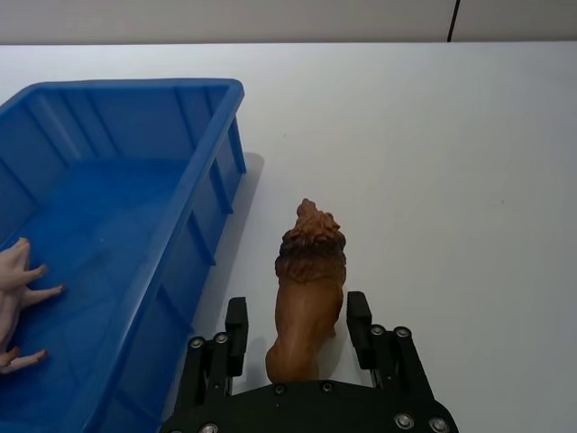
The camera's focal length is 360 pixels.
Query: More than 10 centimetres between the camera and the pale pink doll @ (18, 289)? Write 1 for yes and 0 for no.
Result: 1
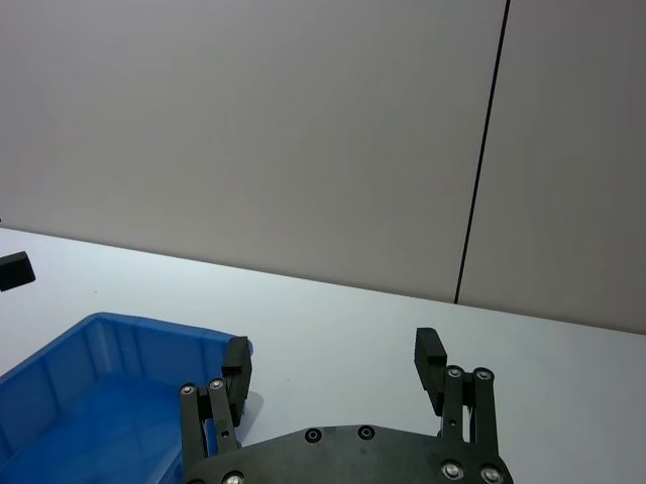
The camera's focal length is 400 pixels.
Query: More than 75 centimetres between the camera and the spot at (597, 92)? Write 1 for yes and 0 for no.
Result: 0
